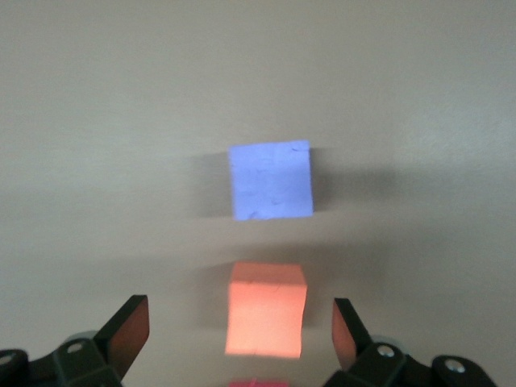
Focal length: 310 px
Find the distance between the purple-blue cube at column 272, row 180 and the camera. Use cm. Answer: 24.1 centimetres
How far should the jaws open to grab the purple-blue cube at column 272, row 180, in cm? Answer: 6.1 centimetres
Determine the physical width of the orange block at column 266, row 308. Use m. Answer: 0.061 metres
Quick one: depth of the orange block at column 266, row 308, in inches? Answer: 9.9 inches
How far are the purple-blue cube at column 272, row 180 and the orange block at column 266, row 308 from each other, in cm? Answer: 10.4 centimetres
